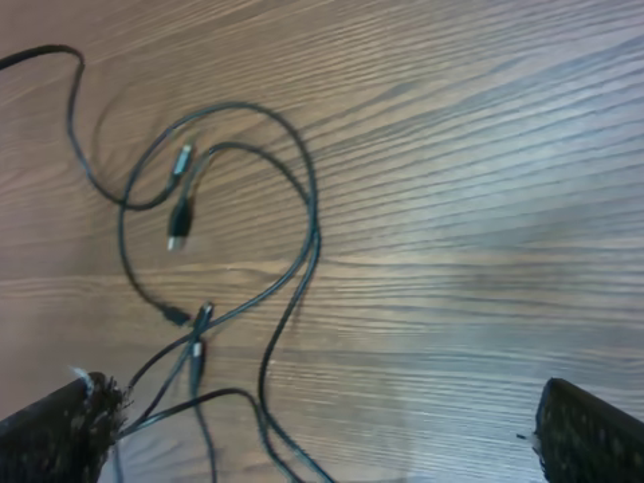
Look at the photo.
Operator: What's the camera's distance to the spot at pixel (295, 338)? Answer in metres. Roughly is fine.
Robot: About 0.35m.
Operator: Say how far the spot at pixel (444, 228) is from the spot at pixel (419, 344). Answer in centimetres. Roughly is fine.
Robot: About 8cm.
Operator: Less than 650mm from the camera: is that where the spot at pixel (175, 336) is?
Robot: Yep.
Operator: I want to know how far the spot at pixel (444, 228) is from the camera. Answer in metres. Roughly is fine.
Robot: About 0.30m.
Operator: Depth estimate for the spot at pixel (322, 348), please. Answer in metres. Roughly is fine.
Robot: About 0.34m.
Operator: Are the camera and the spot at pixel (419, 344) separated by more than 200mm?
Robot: Yep.
